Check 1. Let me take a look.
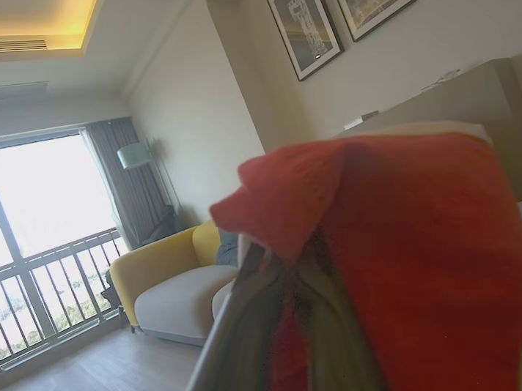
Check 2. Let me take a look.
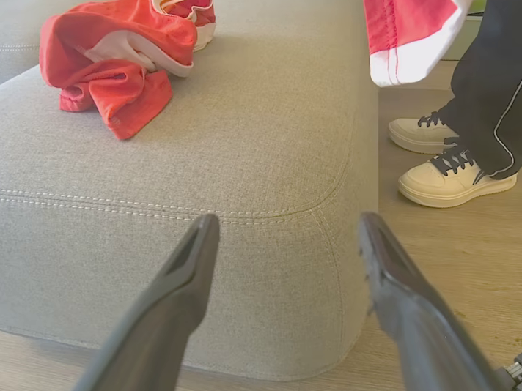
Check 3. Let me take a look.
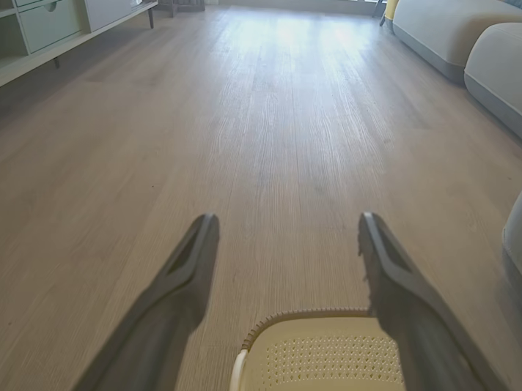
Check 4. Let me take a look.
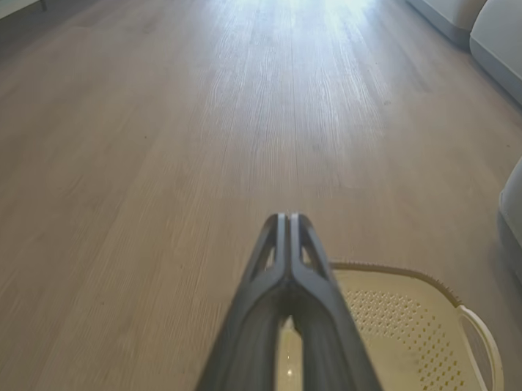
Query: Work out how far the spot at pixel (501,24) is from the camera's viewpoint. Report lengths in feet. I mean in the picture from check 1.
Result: 4.6
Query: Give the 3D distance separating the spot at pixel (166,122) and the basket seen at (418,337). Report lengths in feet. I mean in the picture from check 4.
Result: 2.7
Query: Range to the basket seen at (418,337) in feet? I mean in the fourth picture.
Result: 1.7
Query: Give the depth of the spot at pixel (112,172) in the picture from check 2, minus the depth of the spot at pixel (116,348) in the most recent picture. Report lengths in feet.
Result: -0.7
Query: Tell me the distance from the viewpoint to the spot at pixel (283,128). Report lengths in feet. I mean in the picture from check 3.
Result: 4.2
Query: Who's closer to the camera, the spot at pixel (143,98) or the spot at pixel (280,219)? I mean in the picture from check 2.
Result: spot at pixel (280,219)
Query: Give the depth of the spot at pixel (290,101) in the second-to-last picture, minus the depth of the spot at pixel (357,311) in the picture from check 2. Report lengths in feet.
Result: 3.6
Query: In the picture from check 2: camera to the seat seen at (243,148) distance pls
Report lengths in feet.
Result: 1.1
